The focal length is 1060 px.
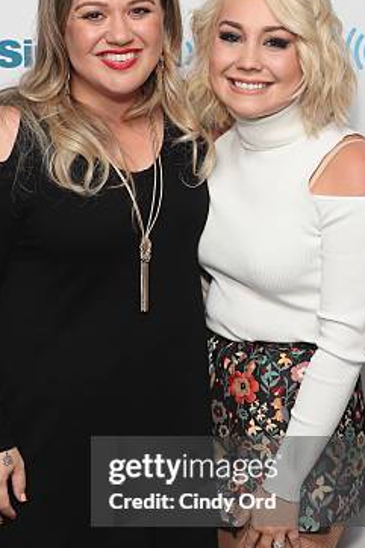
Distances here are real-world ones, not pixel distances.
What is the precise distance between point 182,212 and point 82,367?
277 mm

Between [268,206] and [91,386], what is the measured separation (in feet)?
1.22

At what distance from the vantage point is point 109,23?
4.89ft

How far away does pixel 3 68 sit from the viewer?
180 centimetres

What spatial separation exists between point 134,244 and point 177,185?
14cm

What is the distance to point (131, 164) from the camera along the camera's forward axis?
5.17 feet

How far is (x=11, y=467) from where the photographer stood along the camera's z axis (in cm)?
152

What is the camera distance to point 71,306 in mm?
1517

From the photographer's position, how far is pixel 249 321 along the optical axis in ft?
5.23

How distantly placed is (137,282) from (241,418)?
0.26 m

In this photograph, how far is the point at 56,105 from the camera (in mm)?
1536

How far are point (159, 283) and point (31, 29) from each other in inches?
20.7

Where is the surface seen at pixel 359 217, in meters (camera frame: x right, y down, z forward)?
(0.24, -0.08, 1.47)

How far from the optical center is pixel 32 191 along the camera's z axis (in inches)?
57.6

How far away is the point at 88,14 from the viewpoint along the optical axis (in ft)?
4.91

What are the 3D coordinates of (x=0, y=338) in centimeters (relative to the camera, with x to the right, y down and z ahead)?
(-26, 9, 152)

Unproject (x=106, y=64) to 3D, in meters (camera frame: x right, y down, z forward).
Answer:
(-0.11, -0.30, 1.51)

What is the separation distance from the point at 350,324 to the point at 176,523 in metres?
0.44
